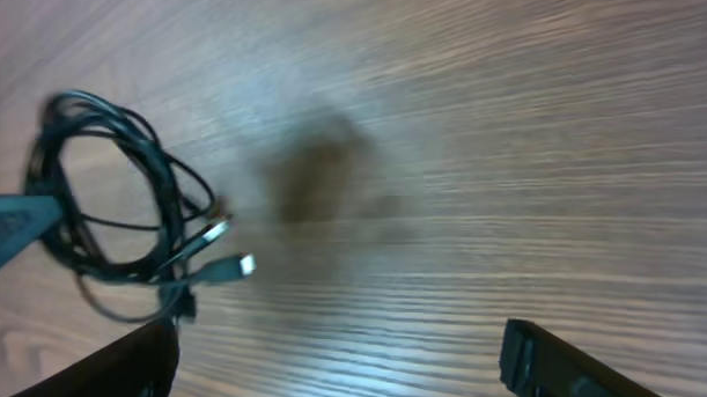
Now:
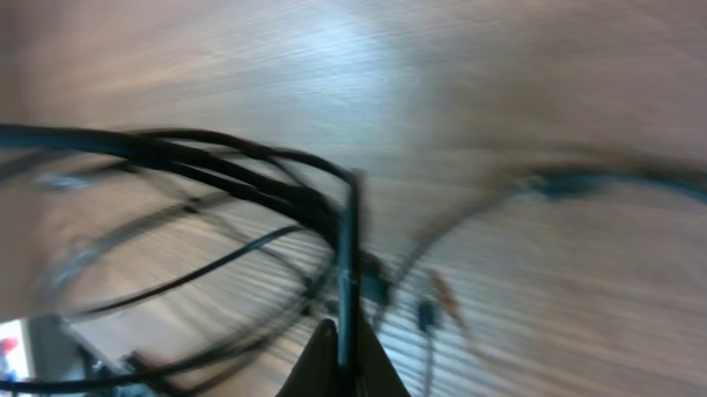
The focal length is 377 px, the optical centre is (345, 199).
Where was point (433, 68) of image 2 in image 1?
[293, 136]
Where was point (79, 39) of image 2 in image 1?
[5, 137]
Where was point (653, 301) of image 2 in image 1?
[455, 281]
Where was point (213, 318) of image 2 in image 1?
hidden
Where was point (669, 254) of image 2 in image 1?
[456, 245]
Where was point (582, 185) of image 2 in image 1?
[398, 206]
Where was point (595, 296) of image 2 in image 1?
[423, 286]
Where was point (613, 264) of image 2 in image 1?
[428, 259]
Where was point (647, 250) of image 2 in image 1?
[444, 245]
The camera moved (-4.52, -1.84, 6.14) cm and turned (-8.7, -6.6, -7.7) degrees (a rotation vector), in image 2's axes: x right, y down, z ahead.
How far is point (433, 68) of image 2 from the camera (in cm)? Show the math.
Same point in image 1: (293, 136)
Lens distortion: small
With the camera's turn undone = (293, 136) rotated by (8.7, 6.6, 7.7) degrees = (349, 72)
Disparity in x = 349 - 433 = -84 px
Pixels from centre = 349 - 345 = 4 px
Depth = (focal length * move right - pixels from centre * move ahead) / disparity = (377 * (-4.52) - 4 * 6.14) / (-84) = (-1704.04 - 24.56) / (-84) = -1728.6 / (-84) = 20.6 cm
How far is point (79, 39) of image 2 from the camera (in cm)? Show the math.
Same point in image 1: (5, 137)
Lens distortion: small
With the camera's turn undone = (5, 137) rotated by (8.7, 6.6, 7.7) degrees = (78, 44)
Disparity in y = 44 - 39 = 5 px, too small to triangulate
Depth ≈ 49.3 cm
